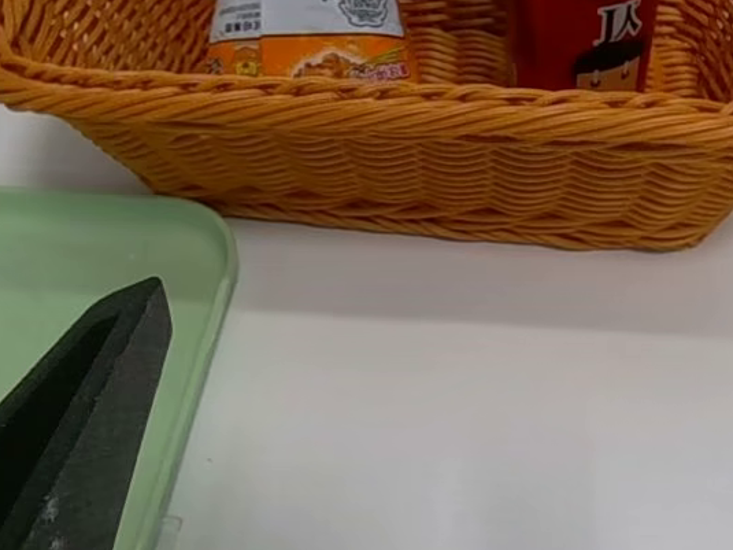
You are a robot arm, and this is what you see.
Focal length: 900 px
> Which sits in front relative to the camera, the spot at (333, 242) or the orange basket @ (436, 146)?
the orange basket @ (436, 146)
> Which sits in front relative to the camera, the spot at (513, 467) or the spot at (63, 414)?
the spot at (63, 414)
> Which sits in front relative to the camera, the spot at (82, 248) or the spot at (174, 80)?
the spot at (174, 80)
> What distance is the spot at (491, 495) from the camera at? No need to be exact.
275 millimetres
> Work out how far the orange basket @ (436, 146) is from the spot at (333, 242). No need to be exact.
83 millimetres
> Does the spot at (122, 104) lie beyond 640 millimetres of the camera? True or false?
false
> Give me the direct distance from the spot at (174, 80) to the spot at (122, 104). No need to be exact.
17 millimetres
